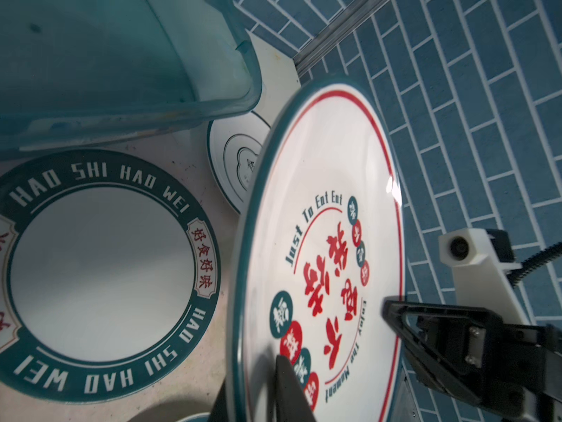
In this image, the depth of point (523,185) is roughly 46.4 cm.
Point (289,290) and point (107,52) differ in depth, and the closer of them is point (289,290).
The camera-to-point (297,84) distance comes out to 57.7 cm.
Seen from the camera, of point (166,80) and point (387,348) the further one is point (166,80).
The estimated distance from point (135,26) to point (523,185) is 64.2 cm.
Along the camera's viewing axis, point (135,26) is 26.3 cm out.
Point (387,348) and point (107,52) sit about 36.6 cm from each other.
